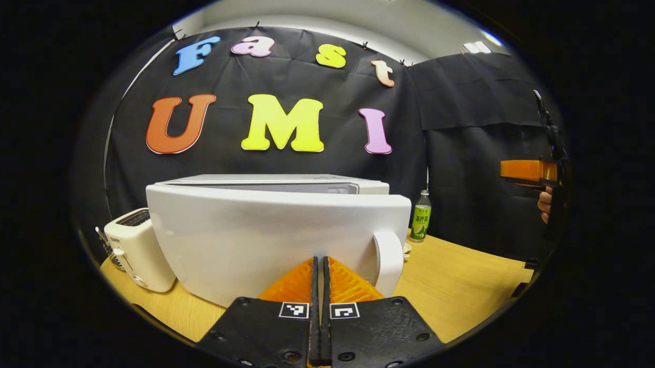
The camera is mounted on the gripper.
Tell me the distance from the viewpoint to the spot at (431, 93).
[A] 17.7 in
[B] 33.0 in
[B] 33.0 in
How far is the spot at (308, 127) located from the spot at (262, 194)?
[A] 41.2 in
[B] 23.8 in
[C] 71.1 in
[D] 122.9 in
[B] 23.8 in
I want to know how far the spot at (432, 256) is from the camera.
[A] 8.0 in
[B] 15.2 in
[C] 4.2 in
[B] 15.2 in
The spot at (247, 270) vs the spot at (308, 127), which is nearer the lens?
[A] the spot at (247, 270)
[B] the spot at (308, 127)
[A] the spot at (247, 270)
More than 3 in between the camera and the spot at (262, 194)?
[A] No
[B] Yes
[B] Yes
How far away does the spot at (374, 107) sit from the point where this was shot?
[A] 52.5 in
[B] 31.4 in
[B] 31.4 in
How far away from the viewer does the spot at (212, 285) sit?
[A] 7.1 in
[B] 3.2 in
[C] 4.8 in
[C] 4.8 in
